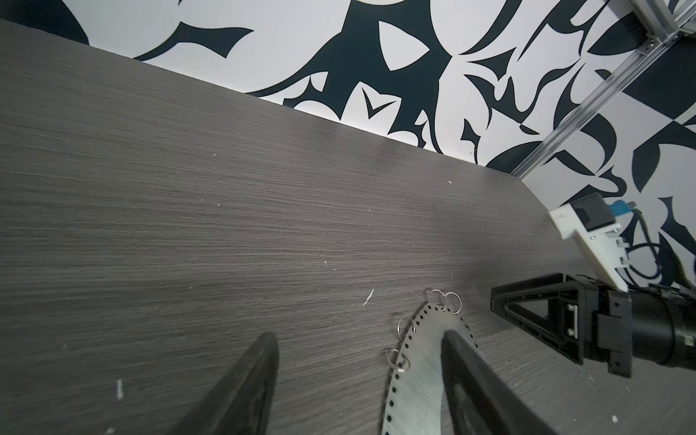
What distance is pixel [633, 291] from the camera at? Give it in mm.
224 mm.
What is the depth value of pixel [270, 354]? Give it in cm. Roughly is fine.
9 cm.
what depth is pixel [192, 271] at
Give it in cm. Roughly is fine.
20 cm.
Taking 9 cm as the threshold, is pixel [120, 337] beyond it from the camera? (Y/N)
Y.
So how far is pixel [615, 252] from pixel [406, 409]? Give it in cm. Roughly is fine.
24 cm.
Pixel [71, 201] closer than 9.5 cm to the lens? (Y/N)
N.
